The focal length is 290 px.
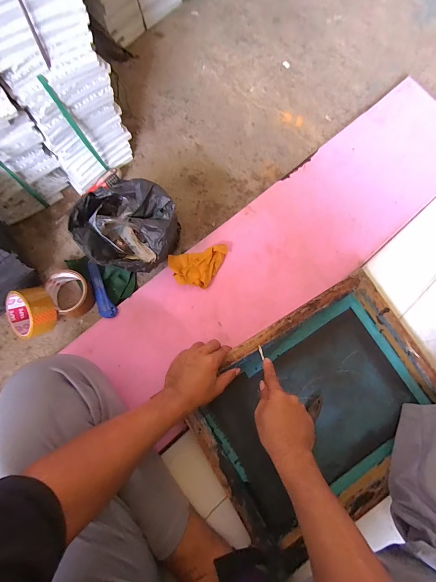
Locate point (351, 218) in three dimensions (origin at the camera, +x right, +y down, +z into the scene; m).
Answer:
(0.304, -0.166, 0.659)

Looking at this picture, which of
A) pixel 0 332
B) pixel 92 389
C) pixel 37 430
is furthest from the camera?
pixel 0 332

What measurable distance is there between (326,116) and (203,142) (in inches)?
12.71

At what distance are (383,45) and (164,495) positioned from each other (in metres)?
1.166

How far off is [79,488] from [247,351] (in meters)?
0.338

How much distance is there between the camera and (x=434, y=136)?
2.318ft

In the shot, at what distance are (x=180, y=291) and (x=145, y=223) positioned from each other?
16.6 cm

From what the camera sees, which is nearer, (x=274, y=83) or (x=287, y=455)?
(x=287, y=455)

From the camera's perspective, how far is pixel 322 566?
33.0 cm

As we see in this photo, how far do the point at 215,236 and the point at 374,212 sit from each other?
37.0 cm

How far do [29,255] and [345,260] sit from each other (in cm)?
68.4

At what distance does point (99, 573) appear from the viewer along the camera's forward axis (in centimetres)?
36.8

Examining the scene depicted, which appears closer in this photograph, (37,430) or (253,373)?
(37,430)

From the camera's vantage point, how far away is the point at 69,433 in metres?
0.387

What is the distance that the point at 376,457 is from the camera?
21.24 inches

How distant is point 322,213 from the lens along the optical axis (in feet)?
2.166

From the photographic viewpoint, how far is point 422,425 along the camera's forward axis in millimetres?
499

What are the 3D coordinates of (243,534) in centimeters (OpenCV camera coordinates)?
(4.3, 41.5, 49.2)

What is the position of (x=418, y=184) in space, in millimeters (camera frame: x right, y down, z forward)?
(474, -251, 684)

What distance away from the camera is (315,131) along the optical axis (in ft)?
2.378

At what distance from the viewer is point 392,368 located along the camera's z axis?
0.583 meters

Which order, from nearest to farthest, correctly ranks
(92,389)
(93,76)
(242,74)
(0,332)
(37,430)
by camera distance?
(37,430)
(92,389)
(93,76)
(0,332)
(242,74)

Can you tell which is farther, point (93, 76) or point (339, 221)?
point (339, 221)
